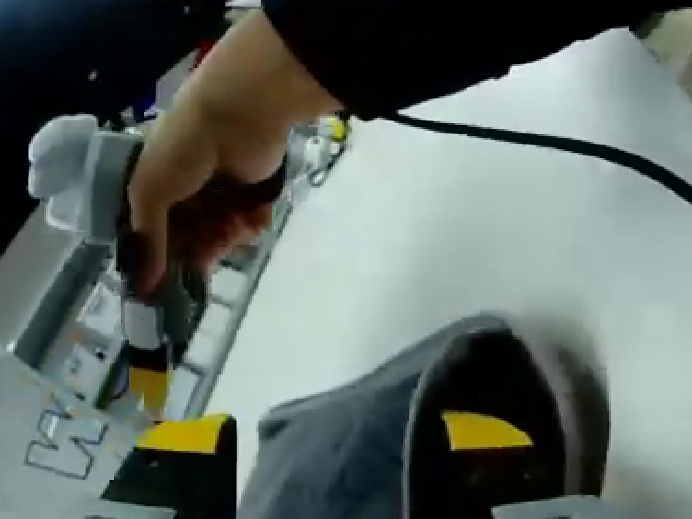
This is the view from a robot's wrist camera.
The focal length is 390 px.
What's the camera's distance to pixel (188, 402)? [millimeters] About 2151 mm.
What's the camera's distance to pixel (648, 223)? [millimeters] About 119 mm.
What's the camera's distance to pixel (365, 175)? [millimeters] About 612 mm.
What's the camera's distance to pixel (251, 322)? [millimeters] About 1019 mm.
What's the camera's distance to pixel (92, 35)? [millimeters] About 2235 mm.
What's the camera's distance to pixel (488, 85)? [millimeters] About 325 mm.
